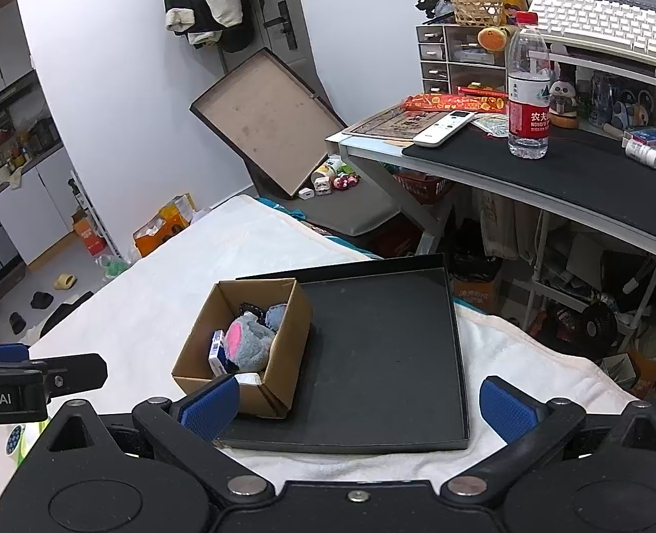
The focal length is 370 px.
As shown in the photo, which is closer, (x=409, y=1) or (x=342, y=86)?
(x=409, y=1)

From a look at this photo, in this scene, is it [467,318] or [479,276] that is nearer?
[467,318]

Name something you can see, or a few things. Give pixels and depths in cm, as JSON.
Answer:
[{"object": "cardboard box", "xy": [288, 327], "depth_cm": 52.9}, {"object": "black tray", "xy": [389, 358], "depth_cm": 54.6}, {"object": "white bed", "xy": [197, 268], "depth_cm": 87.6}, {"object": "grey-and-pink plush", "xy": [247, 340], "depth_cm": 54.1}]

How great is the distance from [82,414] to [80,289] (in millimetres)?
2291

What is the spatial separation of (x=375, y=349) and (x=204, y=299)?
402 mm

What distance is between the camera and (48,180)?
2239mm

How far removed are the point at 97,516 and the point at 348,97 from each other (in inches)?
53.32

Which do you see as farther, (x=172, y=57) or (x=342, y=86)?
(x=172, y=57)

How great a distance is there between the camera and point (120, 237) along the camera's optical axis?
5.710ft

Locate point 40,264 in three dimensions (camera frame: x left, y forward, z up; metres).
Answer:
(2.314, 2.348, 0.059)

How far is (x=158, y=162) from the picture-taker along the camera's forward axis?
1.748 metres

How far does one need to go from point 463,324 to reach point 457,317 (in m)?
0.018

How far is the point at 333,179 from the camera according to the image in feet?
3.592

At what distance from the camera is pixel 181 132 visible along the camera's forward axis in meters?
1.771

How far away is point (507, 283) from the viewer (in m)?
1.045

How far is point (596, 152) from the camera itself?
1.530ft

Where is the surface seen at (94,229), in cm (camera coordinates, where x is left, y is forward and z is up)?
(152.9, 209.3, 26.3)

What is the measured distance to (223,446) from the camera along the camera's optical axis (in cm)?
48.5
